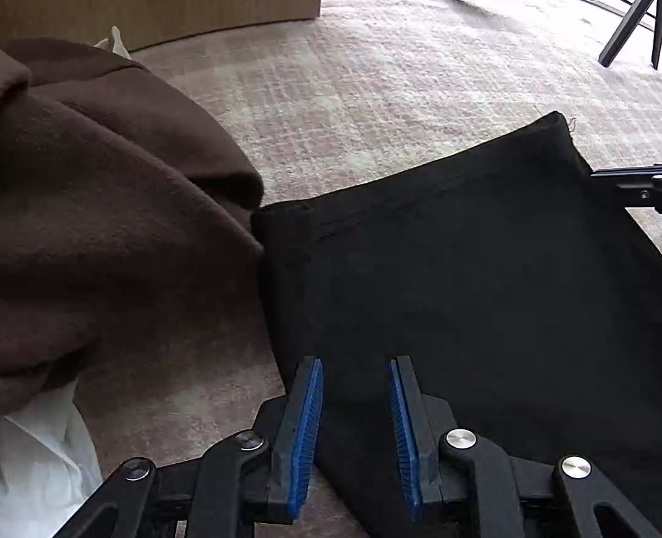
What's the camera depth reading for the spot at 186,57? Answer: 6.9 in
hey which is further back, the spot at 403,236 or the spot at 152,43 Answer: the spot at 152,43
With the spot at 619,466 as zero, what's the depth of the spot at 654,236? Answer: 2.5 in
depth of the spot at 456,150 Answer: 6.9 in
